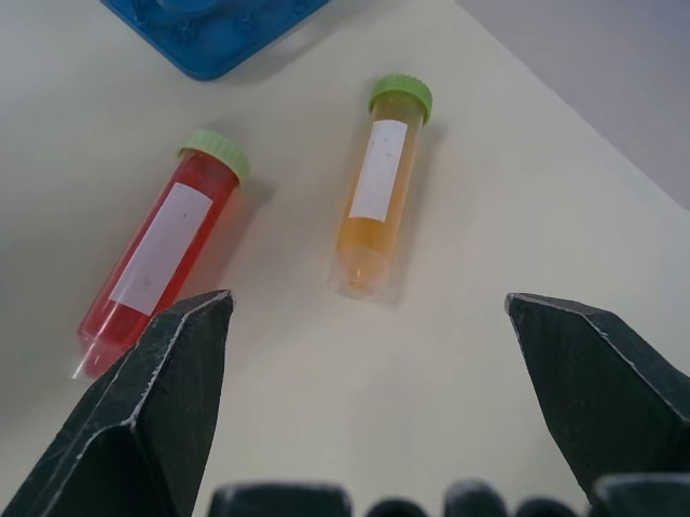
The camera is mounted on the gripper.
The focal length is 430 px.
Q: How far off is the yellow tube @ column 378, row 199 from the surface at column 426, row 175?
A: 5.8 cm
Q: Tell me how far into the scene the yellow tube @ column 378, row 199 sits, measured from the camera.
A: 21.5 cm
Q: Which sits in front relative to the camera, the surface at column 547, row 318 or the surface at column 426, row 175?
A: the surface at column 547, row 318
